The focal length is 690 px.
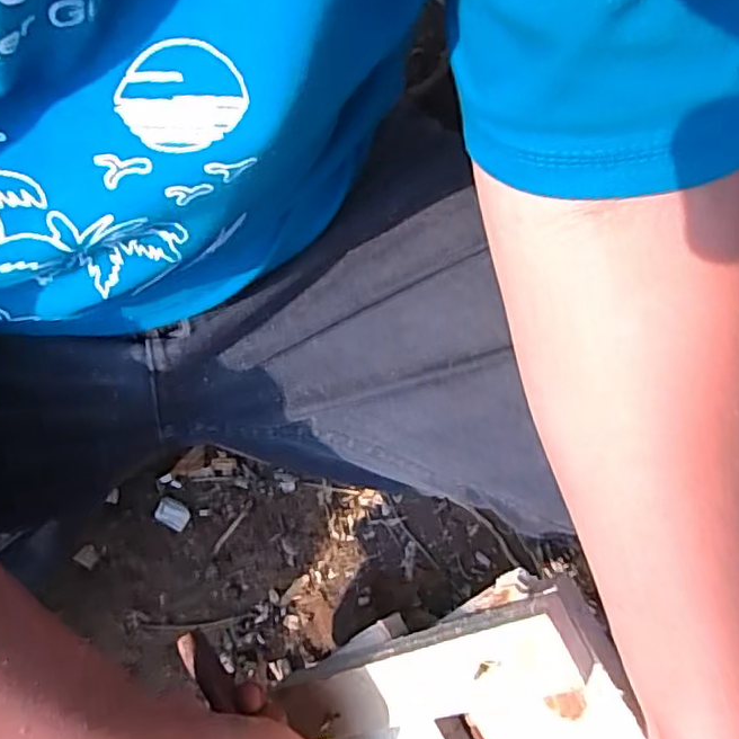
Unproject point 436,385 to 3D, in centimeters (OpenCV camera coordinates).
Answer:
(3.4, 0.9, 35.9)

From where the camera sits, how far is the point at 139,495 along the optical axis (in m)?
0.476

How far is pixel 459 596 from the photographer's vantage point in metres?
0.496

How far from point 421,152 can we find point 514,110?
0.536 feet

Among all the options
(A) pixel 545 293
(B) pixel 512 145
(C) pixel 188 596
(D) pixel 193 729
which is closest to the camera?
(B) pixel 512 145

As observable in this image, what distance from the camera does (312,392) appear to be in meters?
0.365

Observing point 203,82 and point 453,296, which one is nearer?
point 203,82

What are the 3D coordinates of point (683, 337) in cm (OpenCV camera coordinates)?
(10.3, -1.0, 23.4)

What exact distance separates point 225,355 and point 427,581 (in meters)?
0.250

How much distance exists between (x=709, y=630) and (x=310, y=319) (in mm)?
218

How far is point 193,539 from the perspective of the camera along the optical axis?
0.474m

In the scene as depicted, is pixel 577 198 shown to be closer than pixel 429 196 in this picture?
Yes

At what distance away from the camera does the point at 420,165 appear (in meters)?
0.373

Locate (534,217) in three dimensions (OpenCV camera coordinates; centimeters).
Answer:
(5.6, -5.2, 24.5)

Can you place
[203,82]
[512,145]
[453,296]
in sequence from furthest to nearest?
1. [453,296]
2. [512,145]
3. [203,82]

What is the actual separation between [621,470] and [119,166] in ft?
0.661

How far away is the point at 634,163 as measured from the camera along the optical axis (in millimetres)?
219

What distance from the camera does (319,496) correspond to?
510 millimetres

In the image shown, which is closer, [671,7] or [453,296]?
[671,7]

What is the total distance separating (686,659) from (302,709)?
21.9 cm

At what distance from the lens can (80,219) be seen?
0.220 metres

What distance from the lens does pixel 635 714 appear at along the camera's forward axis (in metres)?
0.316

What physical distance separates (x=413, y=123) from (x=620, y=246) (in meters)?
0.187
